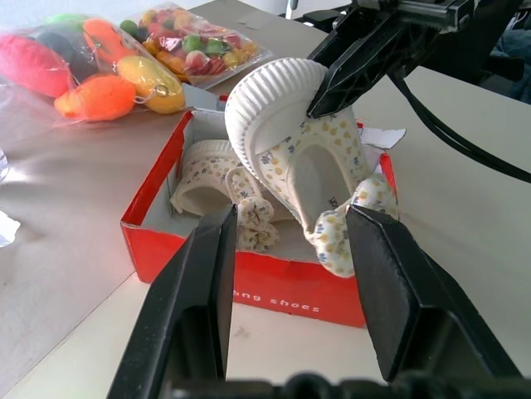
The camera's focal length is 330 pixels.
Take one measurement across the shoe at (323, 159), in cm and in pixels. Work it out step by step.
Real size ≈ 6.5 cm
Edges: (271, 192), (359, 138)
Size in pixels = √((359 - 271)² + (192 - 138)²) = 103 px
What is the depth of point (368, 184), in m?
0.172
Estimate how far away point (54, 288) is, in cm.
23.9
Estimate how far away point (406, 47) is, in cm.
17.9
